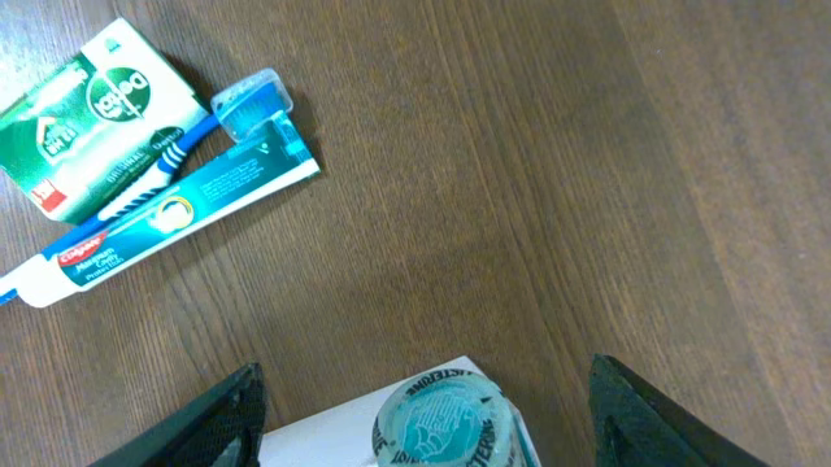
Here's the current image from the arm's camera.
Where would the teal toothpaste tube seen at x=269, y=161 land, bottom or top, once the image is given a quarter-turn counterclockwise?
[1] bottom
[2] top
1

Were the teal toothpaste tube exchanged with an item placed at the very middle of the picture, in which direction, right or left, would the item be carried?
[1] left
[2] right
1

